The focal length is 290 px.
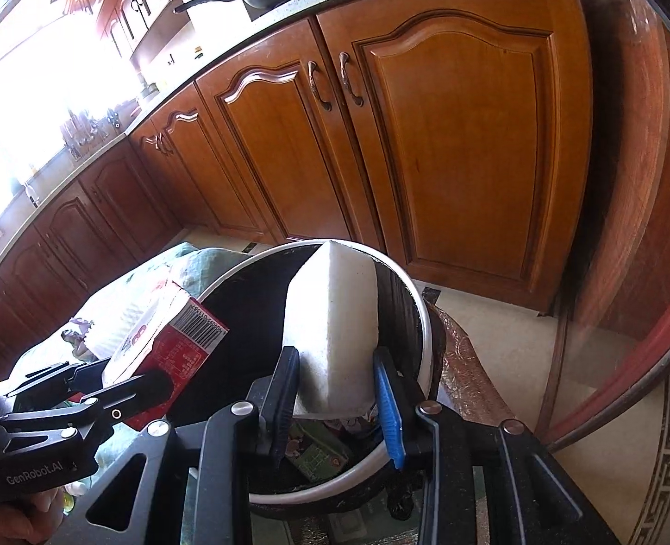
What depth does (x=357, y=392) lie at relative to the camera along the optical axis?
0.104 m

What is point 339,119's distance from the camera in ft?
1.721

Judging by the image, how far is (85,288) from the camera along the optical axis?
1108 millimetres

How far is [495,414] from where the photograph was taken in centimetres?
34.7

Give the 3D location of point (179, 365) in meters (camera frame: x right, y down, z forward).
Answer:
(-0.082, 0.049, 0.128)

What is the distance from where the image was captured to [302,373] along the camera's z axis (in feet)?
0.371

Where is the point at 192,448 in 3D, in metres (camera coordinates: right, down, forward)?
(-0.040, 0.049, 0.062)

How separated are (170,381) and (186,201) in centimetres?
138.2

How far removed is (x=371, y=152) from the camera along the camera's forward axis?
55.3 centimetres

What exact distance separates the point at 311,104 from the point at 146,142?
1038 millimetres

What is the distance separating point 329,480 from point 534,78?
52.2cm

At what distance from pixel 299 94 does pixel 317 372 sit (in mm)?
593

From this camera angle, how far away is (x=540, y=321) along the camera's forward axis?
1.941ft

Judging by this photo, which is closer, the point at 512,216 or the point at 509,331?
the point at 512,216

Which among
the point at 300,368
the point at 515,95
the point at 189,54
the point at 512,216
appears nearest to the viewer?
the point at 300,368

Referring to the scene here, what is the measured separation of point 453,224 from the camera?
0.581m

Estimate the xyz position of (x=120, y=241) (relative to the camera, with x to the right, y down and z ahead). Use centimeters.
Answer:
(-118.2, -18.2, 124.4)

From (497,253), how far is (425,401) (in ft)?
1.948

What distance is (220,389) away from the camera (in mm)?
222

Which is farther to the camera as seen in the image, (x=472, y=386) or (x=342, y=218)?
(x=342, y=218)

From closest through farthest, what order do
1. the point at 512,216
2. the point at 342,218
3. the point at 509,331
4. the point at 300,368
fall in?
the point at 300,368
the point at 512,216
the point at 509,331
the point at 342,218

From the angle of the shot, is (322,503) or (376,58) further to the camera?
(376,58)

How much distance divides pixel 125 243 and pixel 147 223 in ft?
0.572
